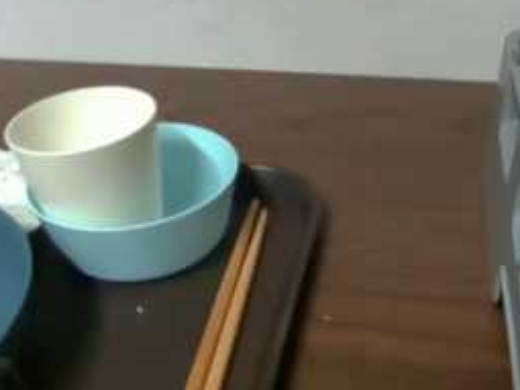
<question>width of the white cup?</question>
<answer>My estimate is 6.6 cm.</answer>
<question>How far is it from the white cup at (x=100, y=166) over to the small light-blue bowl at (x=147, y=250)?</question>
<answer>Roughly 5.4 cm in a straight line.</answer>
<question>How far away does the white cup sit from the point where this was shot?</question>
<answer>Roughly 32.7 cm from the viewpoint.</answer>
